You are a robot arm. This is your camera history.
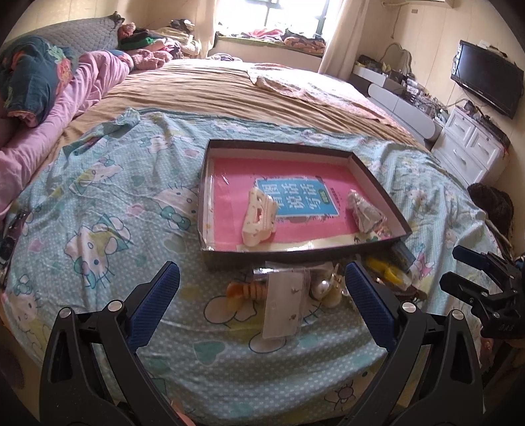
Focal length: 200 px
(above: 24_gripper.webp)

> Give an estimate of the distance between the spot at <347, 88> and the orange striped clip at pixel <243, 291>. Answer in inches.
That's roughly 61.7 in.
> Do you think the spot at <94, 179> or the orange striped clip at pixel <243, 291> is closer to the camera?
That's the orange striped clip at pixel <243, 291>.
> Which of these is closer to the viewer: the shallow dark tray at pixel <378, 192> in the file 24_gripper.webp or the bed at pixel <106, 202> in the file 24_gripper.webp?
Looks like the bed.
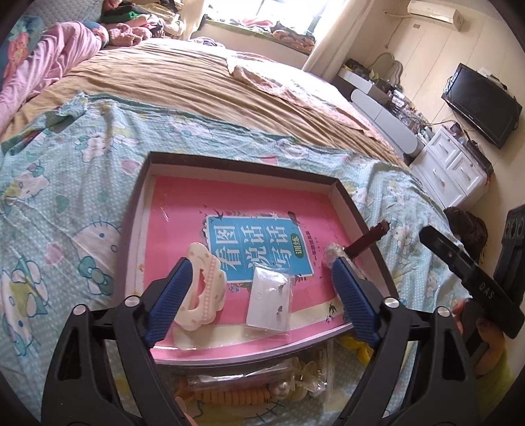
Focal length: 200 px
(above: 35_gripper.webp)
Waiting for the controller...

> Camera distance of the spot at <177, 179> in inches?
9.9 in from the camera.
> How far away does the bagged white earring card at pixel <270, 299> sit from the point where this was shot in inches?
Its depth is about 7.2 in.
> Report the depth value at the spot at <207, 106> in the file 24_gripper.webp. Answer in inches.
Looks like 21.4 in.
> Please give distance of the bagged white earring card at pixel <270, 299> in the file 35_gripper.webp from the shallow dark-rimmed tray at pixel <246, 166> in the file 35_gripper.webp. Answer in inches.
Around 6.9 in, point to point.
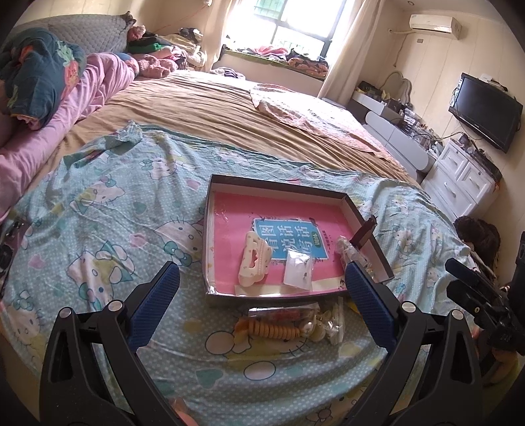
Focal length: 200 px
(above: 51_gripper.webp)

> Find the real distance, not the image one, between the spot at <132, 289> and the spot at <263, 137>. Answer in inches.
About 22.4 in apart.
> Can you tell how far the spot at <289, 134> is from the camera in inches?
27.4 in, roughly.
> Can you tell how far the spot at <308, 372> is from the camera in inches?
Depth: 7.3 in.
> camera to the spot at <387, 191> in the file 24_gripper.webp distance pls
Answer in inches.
I'd say 14.5 in.
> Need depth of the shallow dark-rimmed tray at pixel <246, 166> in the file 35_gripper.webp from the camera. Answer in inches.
Maybe 10.8 in.
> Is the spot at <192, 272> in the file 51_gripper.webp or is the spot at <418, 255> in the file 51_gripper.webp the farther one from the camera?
It's the spot at <418, 255> in the file 51_gripper.webp.
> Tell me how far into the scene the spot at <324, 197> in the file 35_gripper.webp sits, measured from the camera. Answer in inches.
That's 13.5 in.
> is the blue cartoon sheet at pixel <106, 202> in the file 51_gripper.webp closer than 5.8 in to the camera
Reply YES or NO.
NO
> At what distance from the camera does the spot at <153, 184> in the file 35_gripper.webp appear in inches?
Depth: 9.0 in.
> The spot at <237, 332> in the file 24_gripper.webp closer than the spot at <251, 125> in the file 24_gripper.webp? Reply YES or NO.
YES
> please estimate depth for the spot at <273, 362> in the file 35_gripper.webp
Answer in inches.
That's 5.1 in.
